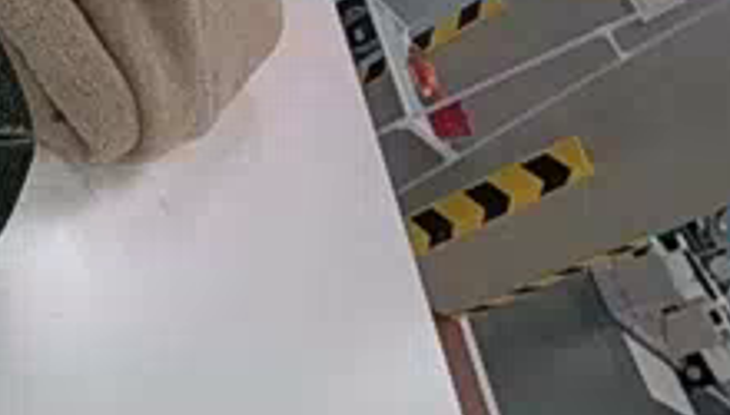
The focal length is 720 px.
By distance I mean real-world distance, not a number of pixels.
(1) Estimate the distance that separates the point at column 383, row 71 and the point at column 111, row 4.
Solution: Approx. 2.3 m.
(2) Distance of the point at column 360, row 48 from the lens?
Solution: Approx. 2.7 m.
(3) Please give distance of the point at column 549, row 94 from the point at column 360, row 48.
Solution: Approx. 0.8 m.
(4) Please report the distance between the lens and the point at column 346, row 240.
Solution: Approx. 0.4 m.
(5) Please compute the straight-line distance between the point at column 462, row 217 and the point at column 346, row 240.
Solution: Approx. 1.8 m.
